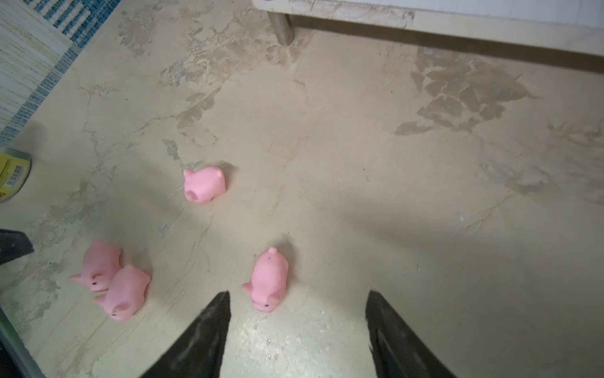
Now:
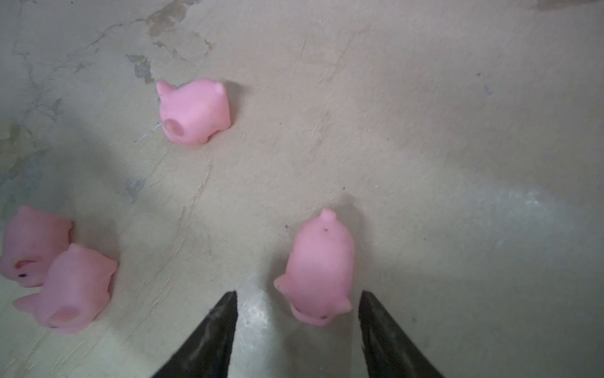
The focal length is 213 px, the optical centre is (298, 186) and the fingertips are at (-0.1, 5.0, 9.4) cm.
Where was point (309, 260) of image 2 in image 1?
[260, 275]
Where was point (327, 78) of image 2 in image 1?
[283, 165]
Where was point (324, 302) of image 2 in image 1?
[266, 297]
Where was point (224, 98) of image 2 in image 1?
[221, 179]
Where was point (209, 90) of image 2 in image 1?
[213, 174]
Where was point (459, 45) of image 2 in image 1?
[355, 151]
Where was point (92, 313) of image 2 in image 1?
[134, 309]
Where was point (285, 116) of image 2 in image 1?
[258, 187]
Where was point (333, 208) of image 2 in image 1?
[278, 245]
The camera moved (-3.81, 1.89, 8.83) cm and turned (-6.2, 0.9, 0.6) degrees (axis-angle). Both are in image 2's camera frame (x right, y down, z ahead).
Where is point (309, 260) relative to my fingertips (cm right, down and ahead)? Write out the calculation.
Same point in image 1: (260, 275)
Lens distortion: small
Corrected for the turn = (260, 275) rotated by (6.2, -0.9, -0.6) degrees = (259, 250)
Parallax in x = 259 - 309 = -50 px
Pixels from centre = 259 - 298 = -39 px
Depth = (focal length · move right - pixels from centre · move ahead) / parallax = (213 · (-3.81) - (-39) · 8.83) / (-50) = (-811.53 - (-344.37)) / (-50) = -467.16 / (-50) = 9.3 cm
Right of the camera ≈ 0.5 cm
Down from the camera ≈ 3.1 cm
Offset = (right, down, depth) - fingertips = (0.5, 3.1, 9.3) - (-0.1, 5.0, 9.4) = (0.6, -1.9, -0.1) cm
Between the fingers? maybe
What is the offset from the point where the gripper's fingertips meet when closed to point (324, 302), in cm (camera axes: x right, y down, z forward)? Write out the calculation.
Same point in image 1: (266, 297)
Lens distortion: small
Corrected for the turn = (266, 297) rotated by (6.2, -0.9, -0.6) degrees = (265, 270)
Parallax in x = 265 - 324 = -59 px
Pixels from centre = 265 - 298 = -33 px
Depth = (focal length · move right - pixels from centre · move ahead) / parallax = (213 · (-3.81) - (-33) · 8.83) / (-59) = (-811.53 - (-291.39)) / (-59) = -520.14 / (-59) = 8.8 cm
Right of the camera ≈ 1.1 cm
Down from the camera ≈ 4.5 cm
Offset = (right, down, depth) - fingertips = (1.1, 4.5, 8.8) - (-0.1, 5.0, 9.4) = (1.2, -0.5, -0.6) cm
Between the fingers? yes
